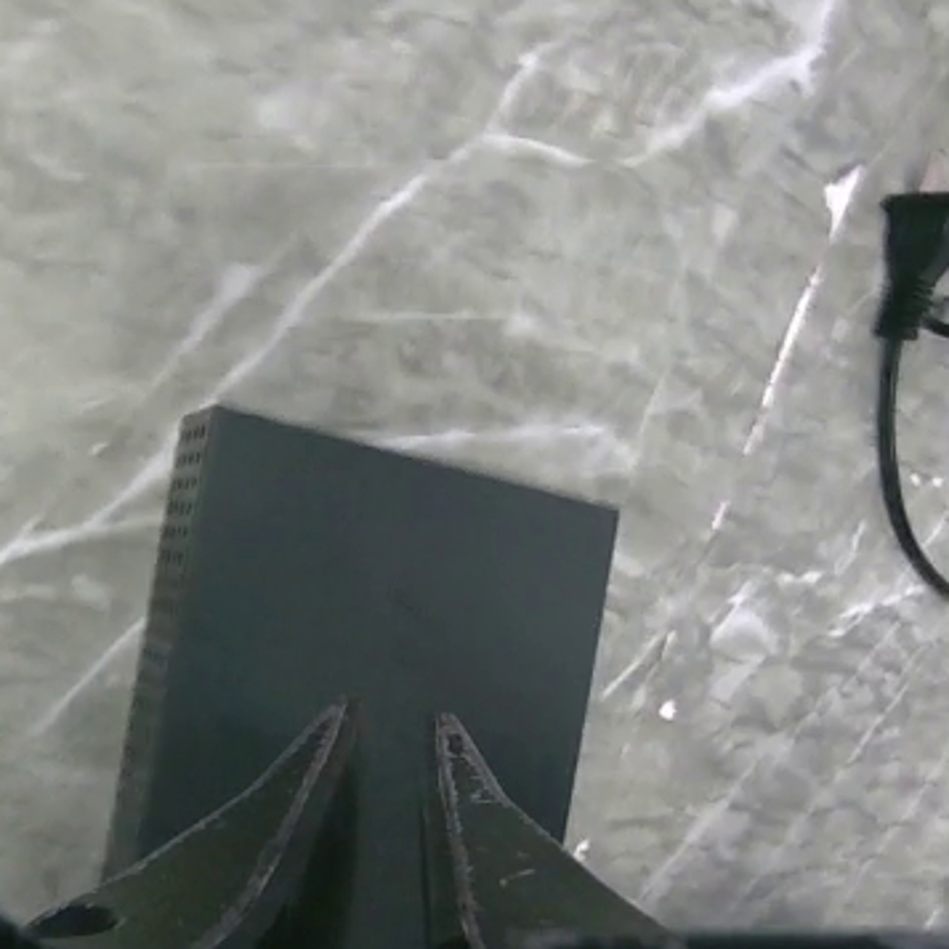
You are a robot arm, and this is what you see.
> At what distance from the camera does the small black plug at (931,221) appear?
303 mm
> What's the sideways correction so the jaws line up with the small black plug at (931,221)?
Right 151 mm
